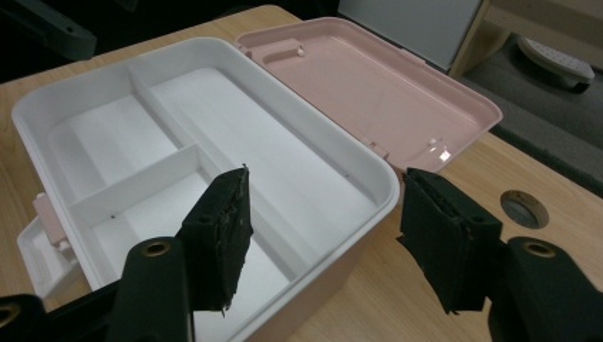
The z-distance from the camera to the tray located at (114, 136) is 22.3 cm.
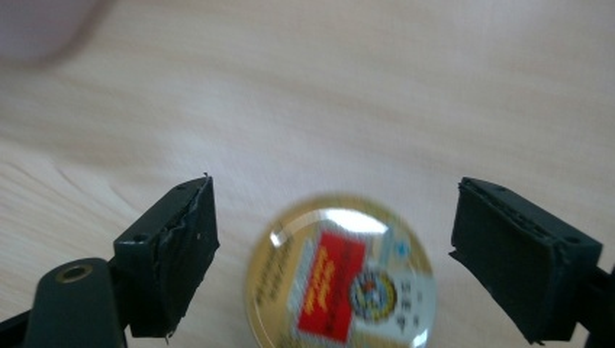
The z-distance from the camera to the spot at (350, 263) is 11.1 cm.
